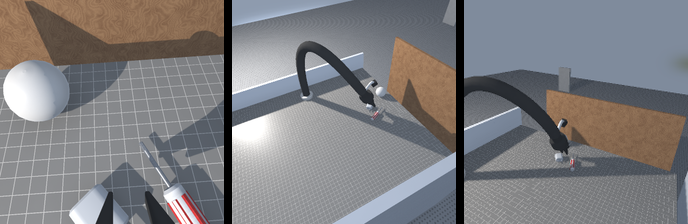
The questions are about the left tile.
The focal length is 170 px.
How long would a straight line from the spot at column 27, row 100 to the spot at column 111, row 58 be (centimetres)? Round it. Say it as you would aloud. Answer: Fifty-seven centimetres
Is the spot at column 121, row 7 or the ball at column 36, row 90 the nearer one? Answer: The ball at column 36, row 90
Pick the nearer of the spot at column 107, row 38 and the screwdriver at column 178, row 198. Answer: The screwdriver at column 178, row 198
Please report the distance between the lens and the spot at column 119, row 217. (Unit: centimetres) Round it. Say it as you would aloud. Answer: Fifteen centimetres
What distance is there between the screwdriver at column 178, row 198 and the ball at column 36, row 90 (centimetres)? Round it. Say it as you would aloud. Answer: Sixteen centimetres
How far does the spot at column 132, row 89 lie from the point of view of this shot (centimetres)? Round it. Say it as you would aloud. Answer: Twenty-four centimetres
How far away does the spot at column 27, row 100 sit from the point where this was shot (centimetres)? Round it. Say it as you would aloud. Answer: Seventeen centimetres
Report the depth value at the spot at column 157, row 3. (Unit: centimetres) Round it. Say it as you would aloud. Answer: Fifty-one centimetres
